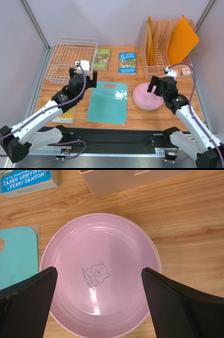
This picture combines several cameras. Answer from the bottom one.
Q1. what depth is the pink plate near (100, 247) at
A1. 28.4 centimeters

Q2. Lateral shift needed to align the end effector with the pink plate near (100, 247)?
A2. 0.4 centimeters to the right

